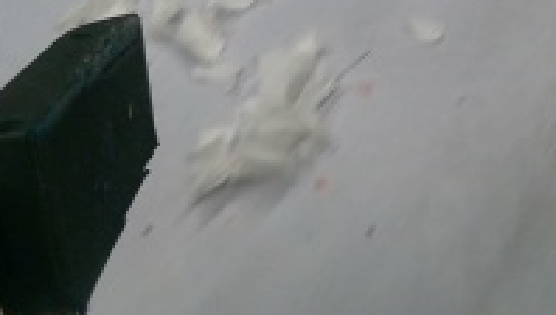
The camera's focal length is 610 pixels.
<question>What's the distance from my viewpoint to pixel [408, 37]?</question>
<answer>Around 0.240 m.</answer>
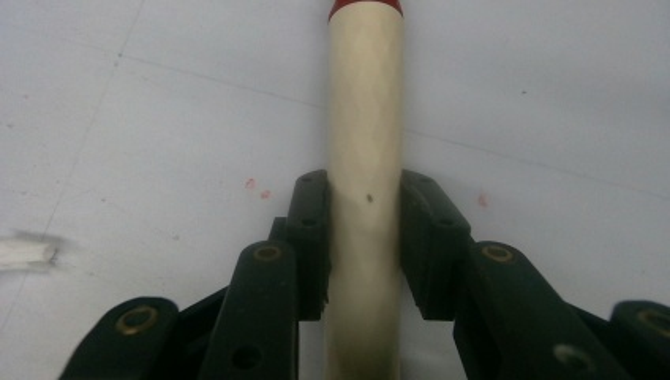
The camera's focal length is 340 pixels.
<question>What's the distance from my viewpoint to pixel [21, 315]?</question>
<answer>Around 0.109 m.</answer>
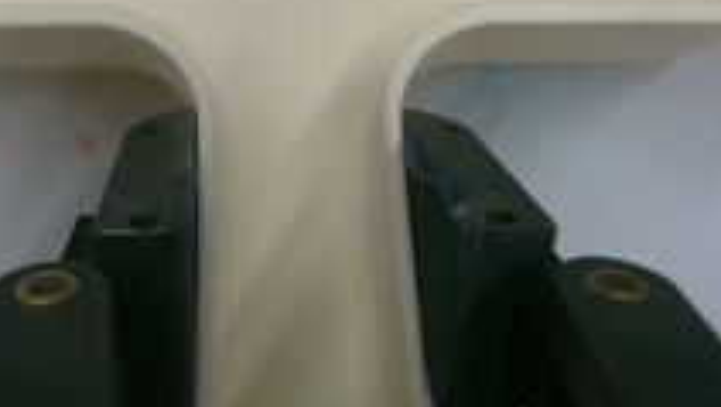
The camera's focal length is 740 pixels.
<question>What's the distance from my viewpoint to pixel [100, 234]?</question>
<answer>Around 0.070 m.</answer>
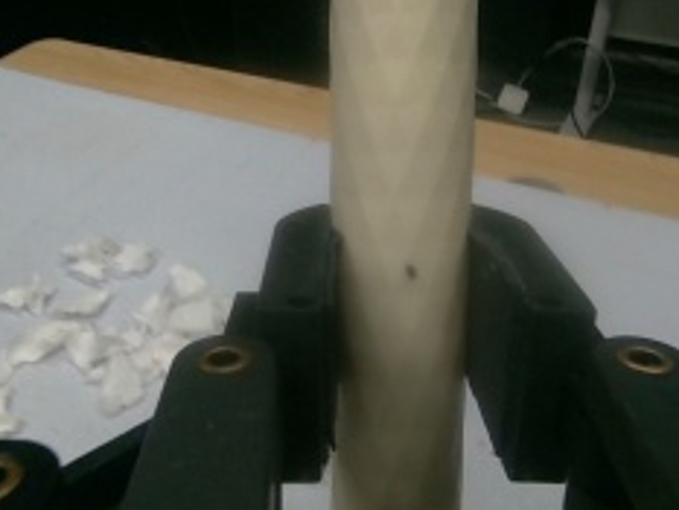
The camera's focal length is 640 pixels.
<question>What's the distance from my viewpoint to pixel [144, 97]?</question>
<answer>Around 0.543 m.</answer>
